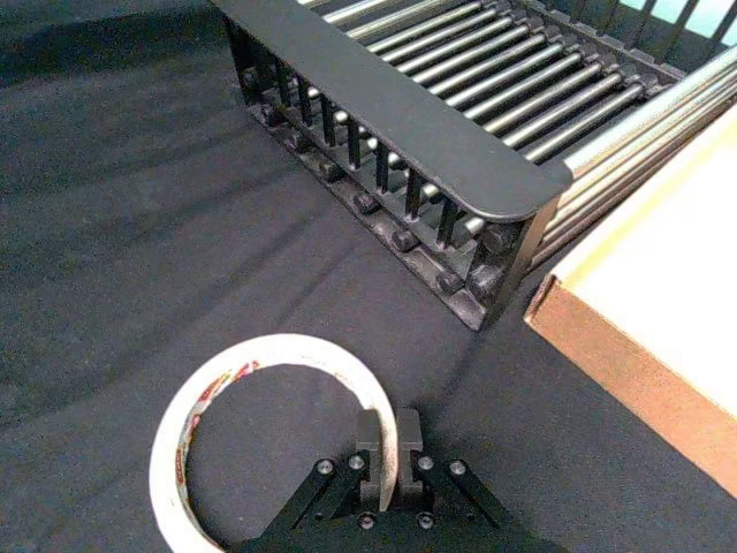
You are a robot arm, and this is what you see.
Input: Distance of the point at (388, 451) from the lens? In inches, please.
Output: The point at (388, 451) sits about 6.9 inches away.
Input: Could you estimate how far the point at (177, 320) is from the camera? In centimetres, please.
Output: Close to 21.6 centimetres.
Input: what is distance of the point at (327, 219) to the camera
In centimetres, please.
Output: Estimated at 25.1 centimetres.
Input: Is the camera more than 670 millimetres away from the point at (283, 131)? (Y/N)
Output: N
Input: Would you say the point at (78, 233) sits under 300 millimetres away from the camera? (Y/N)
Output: Y
